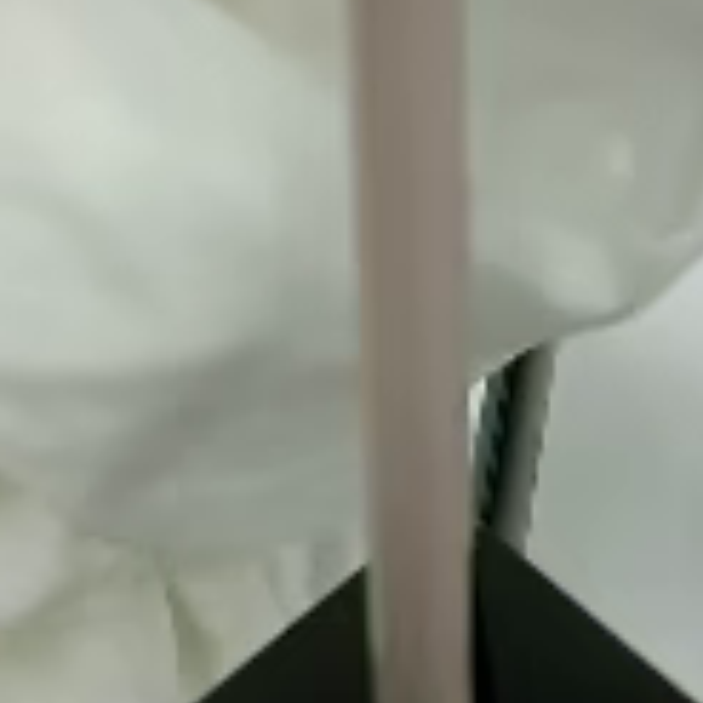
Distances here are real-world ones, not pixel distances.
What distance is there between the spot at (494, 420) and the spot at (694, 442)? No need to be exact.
About 5 cm, straight-line.
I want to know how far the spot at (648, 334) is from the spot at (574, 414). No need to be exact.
Best guess: 3 cm.
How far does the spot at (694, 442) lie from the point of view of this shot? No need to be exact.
30 cm.
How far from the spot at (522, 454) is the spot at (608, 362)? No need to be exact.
It comes to 3 cm.
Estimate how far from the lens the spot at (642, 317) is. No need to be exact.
30 cm from the camera.
